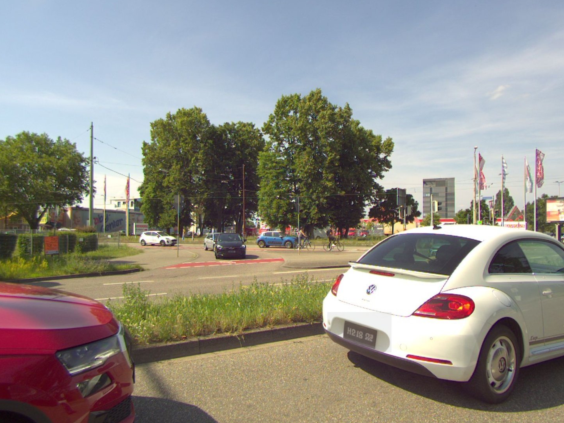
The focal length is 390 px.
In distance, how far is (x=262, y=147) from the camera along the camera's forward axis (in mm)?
64854

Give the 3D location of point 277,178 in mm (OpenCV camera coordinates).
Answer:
(-786, -4988, 60842)

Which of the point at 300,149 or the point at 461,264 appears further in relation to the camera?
the point at 300,149

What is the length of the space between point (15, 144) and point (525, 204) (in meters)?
93.6

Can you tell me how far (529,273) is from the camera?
13.0ft

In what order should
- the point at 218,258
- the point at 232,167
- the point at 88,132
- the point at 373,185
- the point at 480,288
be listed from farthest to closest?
the point at 232,167 → the point at 373,185 → the point at 88,132 → the point at 218,258 → the point at 480,288

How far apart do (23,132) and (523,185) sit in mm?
90252

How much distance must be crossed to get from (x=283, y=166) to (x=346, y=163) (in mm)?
10230

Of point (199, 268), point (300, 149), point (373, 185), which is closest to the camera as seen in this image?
point (199, 268)

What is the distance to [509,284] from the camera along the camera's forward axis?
374 cm

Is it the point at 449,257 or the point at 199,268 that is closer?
the point at 449,257

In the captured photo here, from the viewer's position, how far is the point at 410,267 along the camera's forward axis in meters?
3.62

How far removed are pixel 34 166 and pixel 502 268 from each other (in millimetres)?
86338

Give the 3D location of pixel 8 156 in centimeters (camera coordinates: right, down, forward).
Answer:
(-5134, -997, 6912)

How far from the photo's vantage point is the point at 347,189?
2636 inches

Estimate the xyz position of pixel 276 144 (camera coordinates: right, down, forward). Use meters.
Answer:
(-1.05, -10.58, 63.54)

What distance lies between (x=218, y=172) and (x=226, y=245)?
150ft

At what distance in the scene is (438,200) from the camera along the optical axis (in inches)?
862

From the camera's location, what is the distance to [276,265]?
51.1 feet

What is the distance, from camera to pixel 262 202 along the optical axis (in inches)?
2387

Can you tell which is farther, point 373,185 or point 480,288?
point 373,185

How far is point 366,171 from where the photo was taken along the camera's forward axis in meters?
64.6

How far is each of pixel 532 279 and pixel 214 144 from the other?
217 feet
